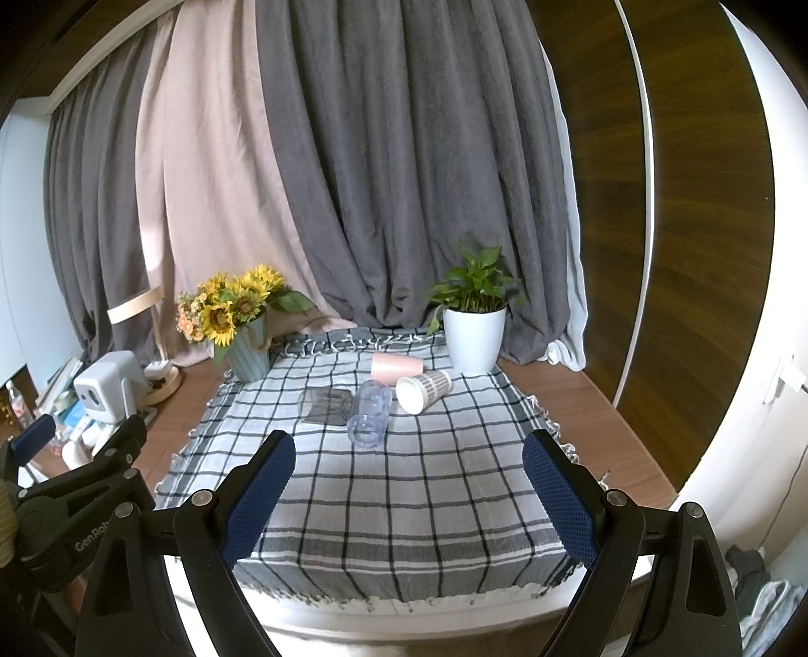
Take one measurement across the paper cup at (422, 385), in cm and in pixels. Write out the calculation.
Actual span ≈ 6.1 cm
Edge pixels: (420, 374), (428, 406)
Span in the image = √((428 - 420)² + (406 - 374)²) = 33 px
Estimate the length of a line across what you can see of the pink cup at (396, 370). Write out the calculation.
Actual span ≈ 6.4 cm
Edge pixels: (394, 384), (399, 354)
Span in the image = √((399 - 394)² + (384 - 354)²) = 30 px
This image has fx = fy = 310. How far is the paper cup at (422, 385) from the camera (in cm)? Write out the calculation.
Distance = focal length · actual span / span in the image = 310 · 6.1 / 33 = 57.3 cm
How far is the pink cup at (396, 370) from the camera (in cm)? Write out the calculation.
Distance = focal length · actual span / span in the image = 310 · 6.4 / 30 = 66.1 cm
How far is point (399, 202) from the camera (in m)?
0.64
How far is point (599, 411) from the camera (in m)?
0.53
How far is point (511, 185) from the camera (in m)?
0.57
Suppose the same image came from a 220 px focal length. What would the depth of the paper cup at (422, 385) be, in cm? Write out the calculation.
Distance = focal length · actual span / span in the image = 220 · 6.1 / 33 = 40.7 cm
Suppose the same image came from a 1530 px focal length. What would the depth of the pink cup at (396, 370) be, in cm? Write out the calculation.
Distance = focal length · actual span / span in the image = 1530 · 6.4 / 30 = 326.4 cm
